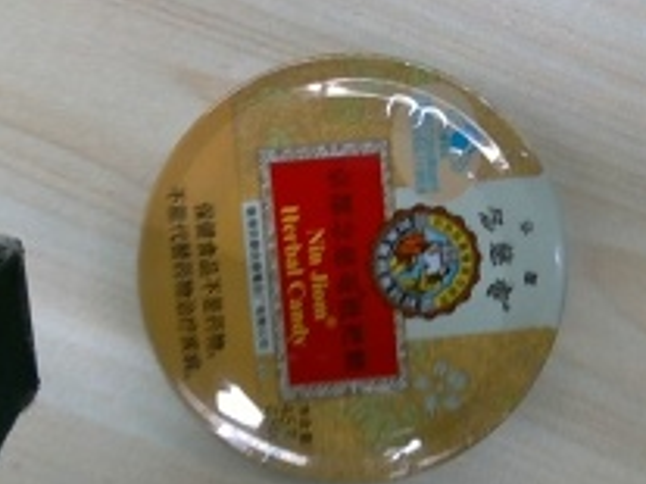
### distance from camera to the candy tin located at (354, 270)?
About 0.109 meters

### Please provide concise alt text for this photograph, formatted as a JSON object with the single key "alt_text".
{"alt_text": "A round, gold-coloured tin of Nin Jiom Herbal Candy lying on a pale wood-grain surface, with a dark object at the left edge."}

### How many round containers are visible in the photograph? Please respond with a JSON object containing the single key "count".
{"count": 1}

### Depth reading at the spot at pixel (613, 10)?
About 0.136 meters

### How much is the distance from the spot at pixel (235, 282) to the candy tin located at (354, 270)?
About 0.019 meters

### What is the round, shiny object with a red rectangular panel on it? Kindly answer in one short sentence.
It is a tin of Nin Jiom Herbal Candy.

